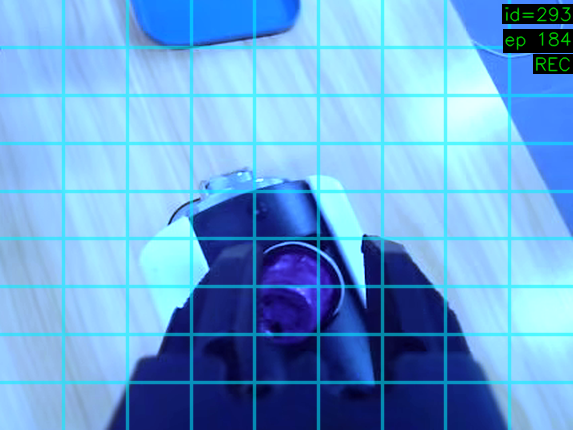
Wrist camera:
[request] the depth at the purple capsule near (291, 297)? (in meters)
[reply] About 0.138m
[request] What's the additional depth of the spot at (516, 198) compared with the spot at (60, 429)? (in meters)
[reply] About 0.129m
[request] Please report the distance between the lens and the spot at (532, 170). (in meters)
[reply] About 0.443m
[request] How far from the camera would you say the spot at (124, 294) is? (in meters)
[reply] About 0.339m
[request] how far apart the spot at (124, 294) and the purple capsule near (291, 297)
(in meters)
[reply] About 0.248m
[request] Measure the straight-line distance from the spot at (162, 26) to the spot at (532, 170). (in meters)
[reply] About 0.421m
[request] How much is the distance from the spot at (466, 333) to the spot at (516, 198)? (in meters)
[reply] About 0.163m
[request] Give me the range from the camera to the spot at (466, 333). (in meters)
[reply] About 0.374m
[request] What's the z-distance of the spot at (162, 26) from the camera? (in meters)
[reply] About 0.422m
